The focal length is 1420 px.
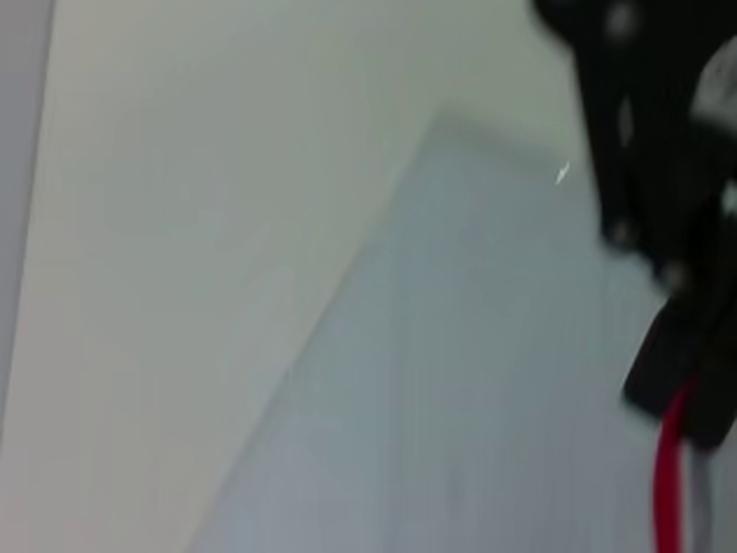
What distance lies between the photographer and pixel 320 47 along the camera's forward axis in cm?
41.2

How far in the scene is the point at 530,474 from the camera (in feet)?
1.095

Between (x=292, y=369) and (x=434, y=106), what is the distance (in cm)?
8.2

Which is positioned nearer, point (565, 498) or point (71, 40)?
point (565, 498)

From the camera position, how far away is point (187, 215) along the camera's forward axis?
0.434 meters

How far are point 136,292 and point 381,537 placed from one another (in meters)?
0.128

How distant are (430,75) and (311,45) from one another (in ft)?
0.159

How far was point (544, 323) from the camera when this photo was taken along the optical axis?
0.342 metres

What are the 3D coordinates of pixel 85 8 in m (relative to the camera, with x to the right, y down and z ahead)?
(-0.100, -0.095, 0.496)

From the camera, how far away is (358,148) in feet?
1.294

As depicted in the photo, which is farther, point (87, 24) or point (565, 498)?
point (87, 24)

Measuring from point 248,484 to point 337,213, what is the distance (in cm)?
7.8

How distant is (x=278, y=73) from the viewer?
0.422 m

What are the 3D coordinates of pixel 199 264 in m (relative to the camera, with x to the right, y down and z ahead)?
(-0.051, -0.003, 0.426)

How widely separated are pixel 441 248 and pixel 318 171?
0.053m

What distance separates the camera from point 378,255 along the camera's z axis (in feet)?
1.249

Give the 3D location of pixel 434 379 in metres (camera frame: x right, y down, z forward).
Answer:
(0.017, 0.026, 0.358)

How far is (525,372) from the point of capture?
342 mm

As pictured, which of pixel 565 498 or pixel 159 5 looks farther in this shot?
pixel 159 5

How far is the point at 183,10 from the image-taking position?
459mm

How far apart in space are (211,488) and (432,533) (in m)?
0.079
